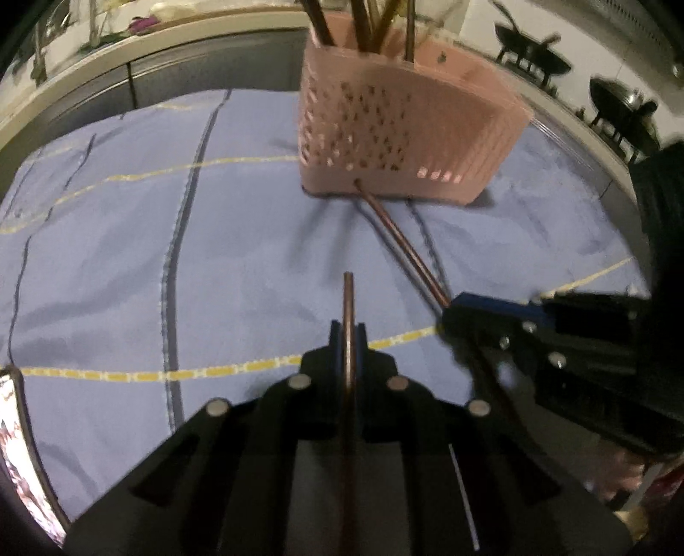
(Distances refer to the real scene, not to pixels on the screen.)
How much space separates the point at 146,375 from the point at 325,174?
158mm

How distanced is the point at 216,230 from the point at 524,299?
22.6 cm

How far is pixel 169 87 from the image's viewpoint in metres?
0.328

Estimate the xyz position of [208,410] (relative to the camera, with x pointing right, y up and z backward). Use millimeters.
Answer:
(-41, -41, -62)

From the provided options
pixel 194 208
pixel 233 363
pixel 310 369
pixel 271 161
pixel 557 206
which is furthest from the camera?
pixel 557 206

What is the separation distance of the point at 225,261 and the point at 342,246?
0.070 m

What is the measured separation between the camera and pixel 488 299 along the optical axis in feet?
0.421

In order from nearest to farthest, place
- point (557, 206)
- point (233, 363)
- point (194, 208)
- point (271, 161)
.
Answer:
point (233, 363)
point (194, 208)
point (271, 161)
point (557, 206)

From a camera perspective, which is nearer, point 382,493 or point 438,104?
point 382,493

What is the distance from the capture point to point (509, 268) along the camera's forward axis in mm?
187

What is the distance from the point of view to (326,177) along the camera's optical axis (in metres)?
0.166

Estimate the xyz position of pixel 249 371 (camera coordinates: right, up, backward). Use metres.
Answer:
(-0.045, -0.047, -0.111)

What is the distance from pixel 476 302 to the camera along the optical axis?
12.8 centimetres

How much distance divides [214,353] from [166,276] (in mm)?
53

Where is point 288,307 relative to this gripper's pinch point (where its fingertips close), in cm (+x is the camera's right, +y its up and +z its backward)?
(-2.9, 1.6, -0.2)

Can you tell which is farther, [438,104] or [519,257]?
[519,257]

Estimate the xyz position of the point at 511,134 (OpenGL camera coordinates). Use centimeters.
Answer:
(12.1, 9.9, -14.7)

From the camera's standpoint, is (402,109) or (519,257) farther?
(519,257)

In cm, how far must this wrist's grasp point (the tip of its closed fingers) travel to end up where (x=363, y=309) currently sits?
2.0

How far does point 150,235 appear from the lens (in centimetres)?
13.2

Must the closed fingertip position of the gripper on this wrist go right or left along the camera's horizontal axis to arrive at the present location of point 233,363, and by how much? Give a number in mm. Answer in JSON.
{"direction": "left", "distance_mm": 53}

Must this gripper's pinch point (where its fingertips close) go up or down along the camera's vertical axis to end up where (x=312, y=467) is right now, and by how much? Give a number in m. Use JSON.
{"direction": "down", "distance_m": 0.053}

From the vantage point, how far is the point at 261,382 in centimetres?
11.0

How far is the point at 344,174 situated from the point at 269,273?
81 mm

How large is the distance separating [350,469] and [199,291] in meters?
0.113

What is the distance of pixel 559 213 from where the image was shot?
0.263 meters

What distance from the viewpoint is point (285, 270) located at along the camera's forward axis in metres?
0.142
